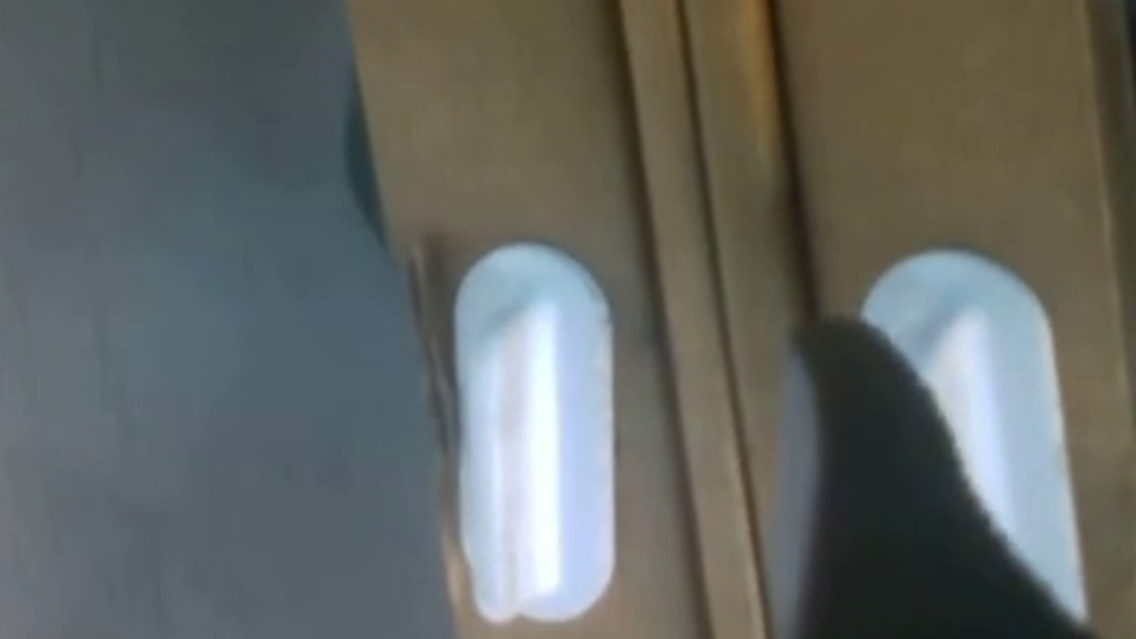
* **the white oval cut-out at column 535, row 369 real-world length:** 37 mm
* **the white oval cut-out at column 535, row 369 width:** 15 mm
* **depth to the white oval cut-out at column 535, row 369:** 169 mm
